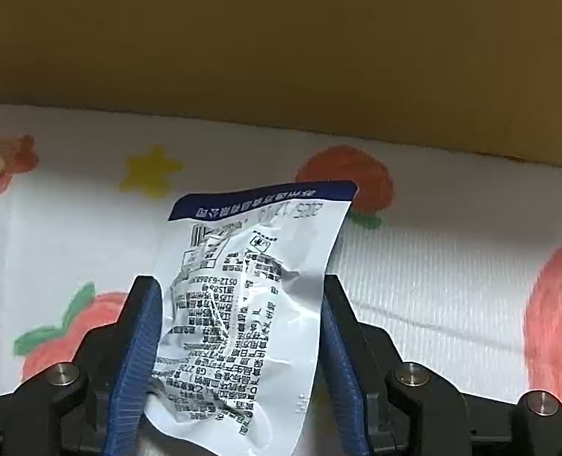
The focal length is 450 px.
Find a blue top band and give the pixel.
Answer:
[252,199]

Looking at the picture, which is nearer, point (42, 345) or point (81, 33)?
point (42, 345)

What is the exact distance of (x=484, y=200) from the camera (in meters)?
0.148

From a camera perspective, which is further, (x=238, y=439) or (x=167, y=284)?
(x=167, y=284)

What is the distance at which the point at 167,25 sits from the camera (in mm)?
140

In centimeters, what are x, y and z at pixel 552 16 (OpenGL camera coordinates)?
(8.1, 5.7, -10.3)

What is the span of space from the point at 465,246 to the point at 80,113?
174mm

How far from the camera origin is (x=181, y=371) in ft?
0.332

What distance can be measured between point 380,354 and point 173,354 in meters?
0.049

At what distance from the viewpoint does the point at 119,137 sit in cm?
18.0

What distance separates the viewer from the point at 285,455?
9.7cm

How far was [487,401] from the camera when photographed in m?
0.078

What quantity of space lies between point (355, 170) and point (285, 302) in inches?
2.74

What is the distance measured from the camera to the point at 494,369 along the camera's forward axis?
0.376 feet

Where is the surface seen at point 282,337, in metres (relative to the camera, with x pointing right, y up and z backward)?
(0.001, -0.026, -0.104)

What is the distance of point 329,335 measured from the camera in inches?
3.86

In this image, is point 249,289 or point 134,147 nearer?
point 249,289

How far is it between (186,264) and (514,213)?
11.1 centimetres
